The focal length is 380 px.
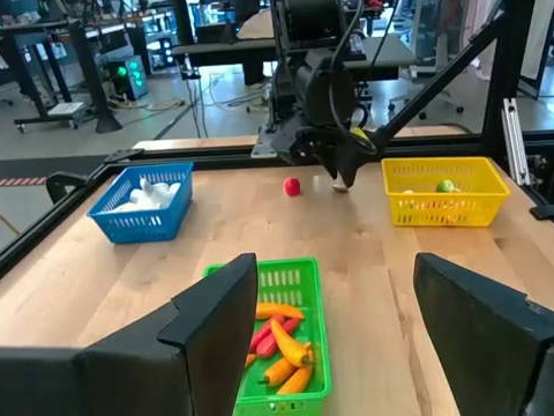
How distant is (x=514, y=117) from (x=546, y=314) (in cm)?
65.5

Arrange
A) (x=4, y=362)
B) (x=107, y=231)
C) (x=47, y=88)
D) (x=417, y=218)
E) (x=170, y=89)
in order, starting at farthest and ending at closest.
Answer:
(x=170, y=89), (x=47, y=88), (x=107, y=231), (x=417, y=218), (x=4, y=362)

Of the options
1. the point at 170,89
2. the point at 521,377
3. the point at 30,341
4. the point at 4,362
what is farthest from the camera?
the point at 170,89

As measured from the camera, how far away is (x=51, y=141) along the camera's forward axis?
11.992ft

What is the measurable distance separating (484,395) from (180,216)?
521 mm

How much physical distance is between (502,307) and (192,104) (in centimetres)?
409.6

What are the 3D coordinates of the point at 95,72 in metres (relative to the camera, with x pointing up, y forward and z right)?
(1.274, 3.631, -1.700)

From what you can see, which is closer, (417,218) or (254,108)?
(417,218)

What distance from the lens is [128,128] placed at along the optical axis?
12.359 ft

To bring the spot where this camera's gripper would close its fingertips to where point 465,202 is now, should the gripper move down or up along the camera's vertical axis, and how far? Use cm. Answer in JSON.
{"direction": "up", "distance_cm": 2.7}

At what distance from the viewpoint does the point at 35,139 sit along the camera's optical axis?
12.367ft

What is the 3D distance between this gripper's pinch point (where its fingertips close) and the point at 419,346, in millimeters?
275

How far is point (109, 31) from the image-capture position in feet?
14.205

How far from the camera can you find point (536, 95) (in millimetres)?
3160

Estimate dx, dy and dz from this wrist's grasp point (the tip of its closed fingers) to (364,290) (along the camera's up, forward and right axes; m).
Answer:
(-0.071, 0.297, 0.079)

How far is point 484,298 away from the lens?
0.237 feet

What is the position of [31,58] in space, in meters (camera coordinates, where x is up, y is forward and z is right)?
(1.573, 4.108, -2.572)

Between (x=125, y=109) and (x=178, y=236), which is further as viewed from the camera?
(x=125, y=109)

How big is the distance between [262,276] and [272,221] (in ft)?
0.577

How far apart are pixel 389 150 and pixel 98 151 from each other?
314.2 cm

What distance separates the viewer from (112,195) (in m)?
0.570

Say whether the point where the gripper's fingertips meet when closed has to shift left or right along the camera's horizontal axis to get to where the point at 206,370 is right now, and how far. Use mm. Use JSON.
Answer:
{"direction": "left", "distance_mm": 31}

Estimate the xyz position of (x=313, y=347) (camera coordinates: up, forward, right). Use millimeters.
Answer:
(-127, 339, 34)

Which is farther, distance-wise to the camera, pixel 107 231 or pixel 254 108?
pixel 254 108

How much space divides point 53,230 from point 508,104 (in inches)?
29.75

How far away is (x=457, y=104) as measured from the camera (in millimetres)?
3286

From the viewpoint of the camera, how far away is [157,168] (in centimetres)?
62.3
